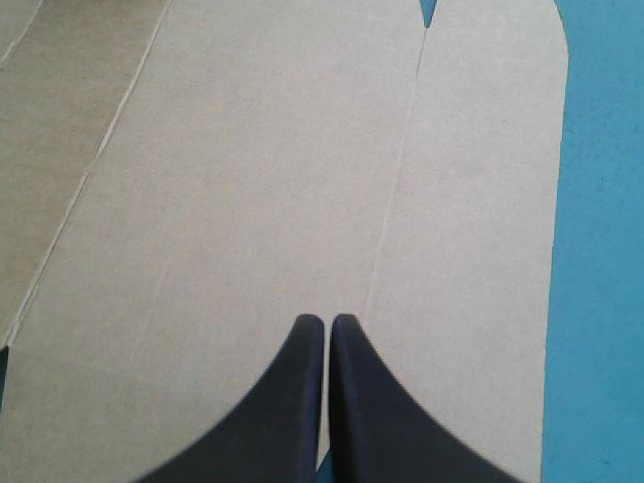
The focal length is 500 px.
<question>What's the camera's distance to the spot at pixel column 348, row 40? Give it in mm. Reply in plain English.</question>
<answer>I'd estimate 358 millimeters.</answer>
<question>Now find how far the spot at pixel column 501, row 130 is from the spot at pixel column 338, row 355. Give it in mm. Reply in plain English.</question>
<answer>280 millimeters or so.</answer>
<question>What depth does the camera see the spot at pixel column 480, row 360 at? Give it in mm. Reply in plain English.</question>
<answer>About 286 millimeters.</answer>
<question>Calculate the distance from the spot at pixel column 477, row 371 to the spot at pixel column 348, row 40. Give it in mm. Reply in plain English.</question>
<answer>Roughly 238 millimeters in a straight line.</answer>
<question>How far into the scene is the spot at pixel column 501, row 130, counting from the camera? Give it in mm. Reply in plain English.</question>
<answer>Around 335 millimeters.</answer>
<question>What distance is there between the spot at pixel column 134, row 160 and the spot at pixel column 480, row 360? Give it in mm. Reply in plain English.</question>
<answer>It's about 242 millimeters.</answer>
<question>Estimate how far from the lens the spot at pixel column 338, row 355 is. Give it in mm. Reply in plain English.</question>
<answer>Somewhere near 99 millimeters.</answer>
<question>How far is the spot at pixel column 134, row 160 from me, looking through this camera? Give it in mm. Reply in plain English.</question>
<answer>322 millimeters from the camera.</answer>
